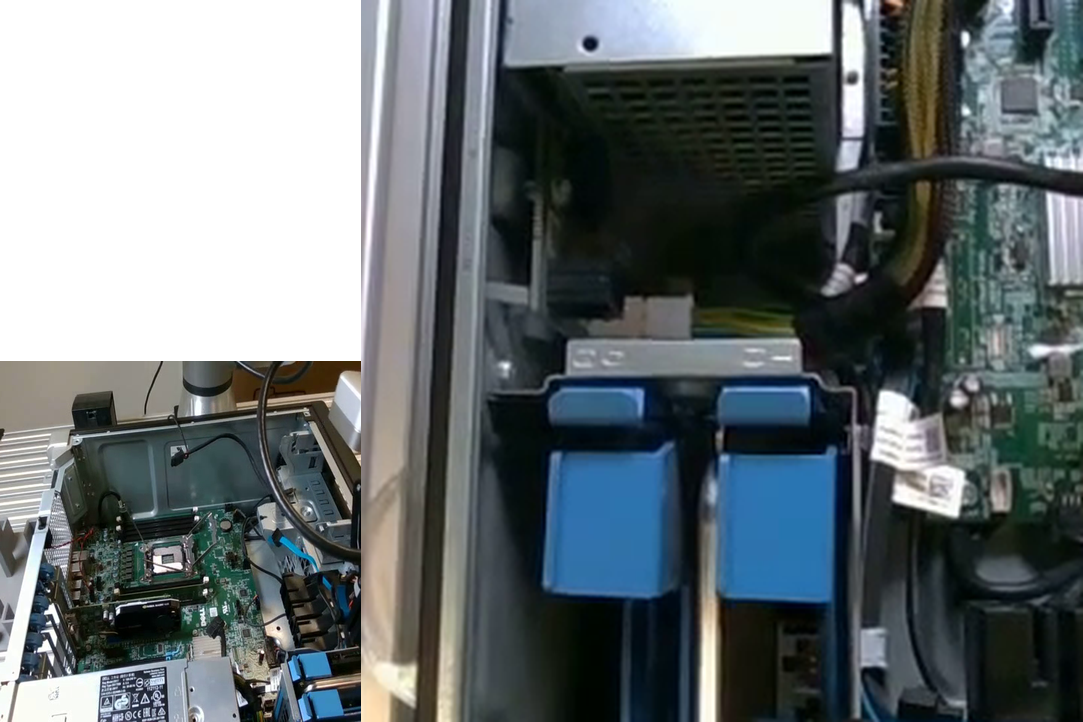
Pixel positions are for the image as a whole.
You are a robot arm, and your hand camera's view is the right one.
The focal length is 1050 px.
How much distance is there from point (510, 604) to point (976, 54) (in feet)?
0.79

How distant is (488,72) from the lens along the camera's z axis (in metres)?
0.20

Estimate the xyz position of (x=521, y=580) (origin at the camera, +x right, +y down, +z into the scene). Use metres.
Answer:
(-0.039, 0.043, 0.204)

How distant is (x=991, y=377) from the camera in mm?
325

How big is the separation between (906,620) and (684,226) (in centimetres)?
13.7

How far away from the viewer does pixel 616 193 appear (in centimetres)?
24.6

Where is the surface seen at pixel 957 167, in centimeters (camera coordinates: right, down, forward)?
(5.5, -4.5, 24.4)

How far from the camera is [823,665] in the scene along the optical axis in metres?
0.19

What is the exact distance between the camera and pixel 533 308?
0.692ft

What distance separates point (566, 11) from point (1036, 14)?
194mm

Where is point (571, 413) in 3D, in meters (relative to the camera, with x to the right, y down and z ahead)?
(-0.028, 0.010, 0.193)

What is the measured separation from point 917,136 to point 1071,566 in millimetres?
136

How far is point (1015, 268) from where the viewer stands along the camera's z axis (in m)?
0.33

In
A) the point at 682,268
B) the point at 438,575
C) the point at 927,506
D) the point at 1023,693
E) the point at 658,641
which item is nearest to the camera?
the point at 438,575

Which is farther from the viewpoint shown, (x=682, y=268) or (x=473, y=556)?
(x=682, y=268)

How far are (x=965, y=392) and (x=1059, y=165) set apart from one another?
0.08m

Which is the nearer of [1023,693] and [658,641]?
[658,641]

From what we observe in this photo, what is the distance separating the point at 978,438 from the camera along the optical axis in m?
0.32

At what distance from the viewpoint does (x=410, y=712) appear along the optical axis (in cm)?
35.4

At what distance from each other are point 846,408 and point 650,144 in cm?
8.3

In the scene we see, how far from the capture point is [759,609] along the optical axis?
0.629ft

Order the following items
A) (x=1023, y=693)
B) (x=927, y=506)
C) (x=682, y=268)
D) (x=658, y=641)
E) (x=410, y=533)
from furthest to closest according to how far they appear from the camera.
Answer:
(x=410, y=533), (x=682, y=268), (x=927, y=506), (x=1023, y=693), (x=658, y=641)
